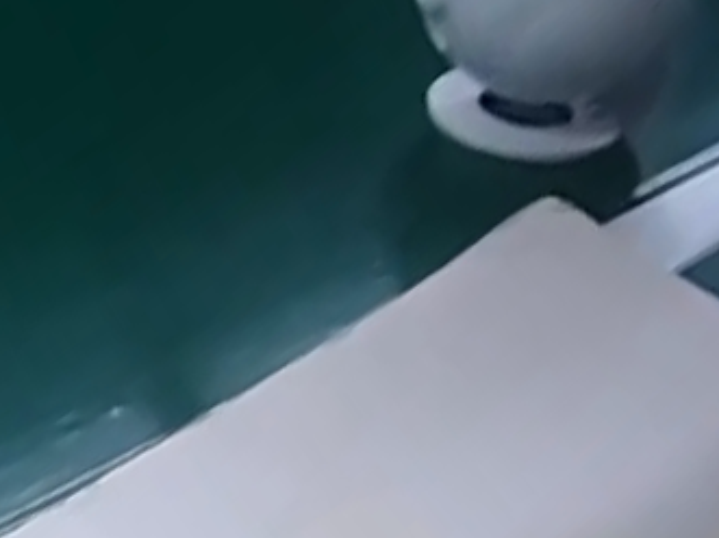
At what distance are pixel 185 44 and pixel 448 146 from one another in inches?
5.12

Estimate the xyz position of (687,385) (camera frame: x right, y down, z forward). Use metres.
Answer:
(0.129, 0.046, 0.554)

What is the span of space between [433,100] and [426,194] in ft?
0.144

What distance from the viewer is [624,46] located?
1.996 ft

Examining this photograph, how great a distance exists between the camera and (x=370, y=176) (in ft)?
2.135

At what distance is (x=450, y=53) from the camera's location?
63.7 centimetres

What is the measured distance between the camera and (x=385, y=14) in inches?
25.07

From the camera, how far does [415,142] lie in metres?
0.655

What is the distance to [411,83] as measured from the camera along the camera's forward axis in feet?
2.145

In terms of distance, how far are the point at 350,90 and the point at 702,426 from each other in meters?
0.216

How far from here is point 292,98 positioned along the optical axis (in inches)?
24.70

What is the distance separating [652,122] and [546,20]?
429 millimetres

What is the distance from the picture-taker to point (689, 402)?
1.825 ft

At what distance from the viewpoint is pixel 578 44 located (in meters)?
0.588

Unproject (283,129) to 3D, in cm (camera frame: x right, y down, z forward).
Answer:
(-3.4, -6.3, 63.0)

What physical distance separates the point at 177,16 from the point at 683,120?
0.450 m

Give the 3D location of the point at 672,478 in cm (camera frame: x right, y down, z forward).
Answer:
(12.8, 8.6, 57.4)
